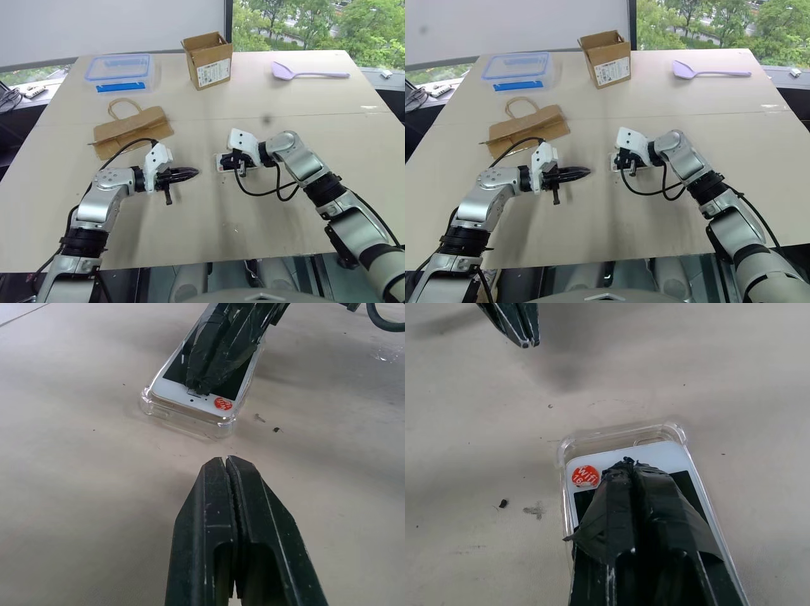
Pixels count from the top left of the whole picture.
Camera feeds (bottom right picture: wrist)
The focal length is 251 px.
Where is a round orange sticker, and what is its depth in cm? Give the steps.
Pixel: (585, 475)
Opposite edges: (572, 475), (600, 476)
Span in pixels = √((600 − 572)² + (476 − 475)²) = 28 px
Physical span ≈ 1.1 cm
Distance from the camera = focal length × physical span / span in pixels = 251 × 1.1 / 28 = 9.9 cm
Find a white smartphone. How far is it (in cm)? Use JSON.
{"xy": [671, 461], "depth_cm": 10.8}
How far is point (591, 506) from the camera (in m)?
0.08
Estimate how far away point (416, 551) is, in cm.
9.0
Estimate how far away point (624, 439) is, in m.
0.11
